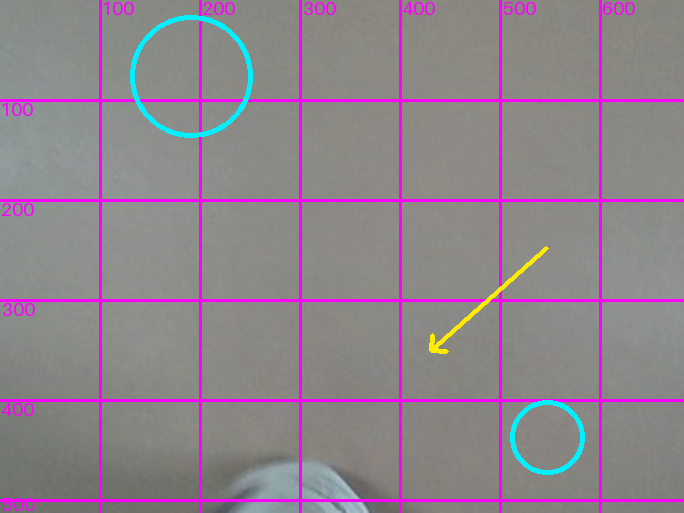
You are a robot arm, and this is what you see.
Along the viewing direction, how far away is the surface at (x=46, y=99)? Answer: 437 millimeters.
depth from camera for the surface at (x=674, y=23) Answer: 419 millimeters.
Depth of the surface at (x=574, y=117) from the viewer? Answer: 417 millimeters.
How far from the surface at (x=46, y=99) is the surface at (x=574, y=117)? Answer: 272 millimeters.
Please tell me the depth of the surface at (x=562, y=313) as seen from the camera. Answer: 405 millimeters.
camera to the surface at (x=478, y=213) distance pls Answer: 414 millimeters.
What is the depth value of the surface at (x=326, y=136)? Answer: 425 millimeters.
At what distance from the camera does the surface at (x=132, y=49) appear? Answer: 437 millimeters.
